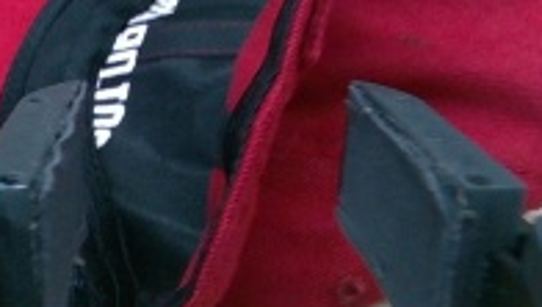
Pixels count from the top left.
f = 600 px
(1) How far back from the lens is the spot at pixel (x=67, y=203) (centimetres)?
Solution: About 8.2 centimetres.
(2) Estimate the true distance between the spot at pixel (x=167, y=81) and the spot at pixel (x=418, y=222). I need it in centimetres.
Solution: About 11.1 centimetres.
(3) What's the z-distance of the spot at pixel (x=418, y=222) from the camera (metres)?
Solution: About 0.083 metres.
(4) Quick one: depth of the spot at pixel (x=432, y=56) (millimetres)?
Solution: About 177 millimetres.
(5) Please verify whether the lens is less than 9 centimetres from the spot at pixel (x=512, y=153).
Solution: No.
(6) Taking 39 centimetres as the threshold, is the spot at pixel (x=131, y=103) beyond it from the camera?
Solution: No.
